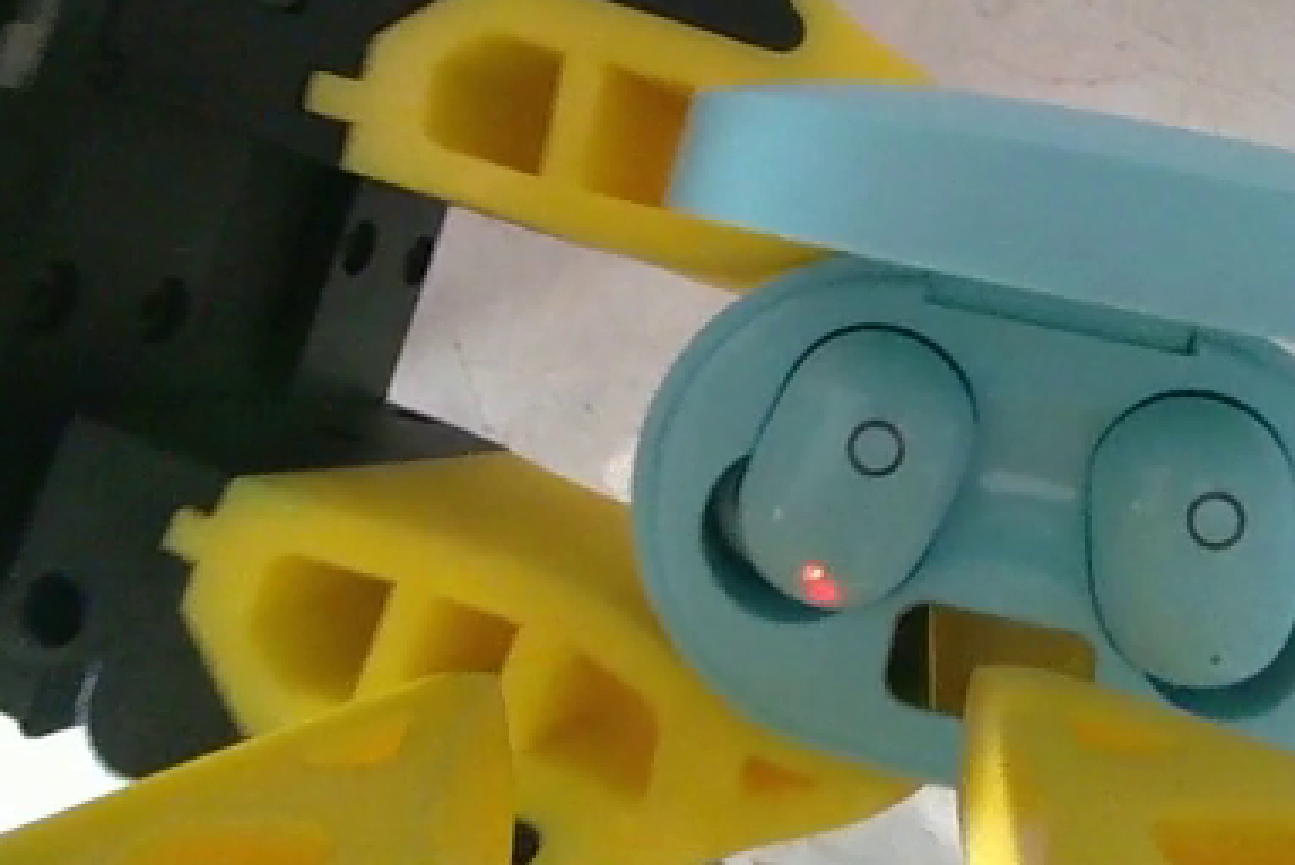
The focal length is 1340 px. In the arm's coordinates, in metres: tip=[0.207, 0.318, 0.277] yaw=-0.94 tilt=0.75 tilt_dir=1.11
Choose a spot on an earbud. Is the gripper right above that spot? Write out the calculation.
Earbud: at (866, 446)
Spot straight below the gripper: (781, 719)
Error right in the image ≈ 0.009 m
Error up in the image ≈ 0.021 m
Image right, in the arm's axes = (cos(yaw), sin(yaw)) = (cos(-0.94), sin(-0.94)) = (0.590, -0.808)
Image up, in the arm's axes = (-sin(yaw), cos(yaw)) = (0.808, 0.590)
Move = error right × image right + error up × image up = 0.009 × (0.590, -0.808) + 0.021 × (0.808, 0.590) = (0.022, 0.005) m
Target = tip + move = (0.207, 0.318) + (0.022, 0.005) = (0.229, 0.323) m
Distance to move = √(0.022² + 0.005²) = 0.023 m
Lined up (within 0.02 m)? 0.023 ≥ 0.02, so no
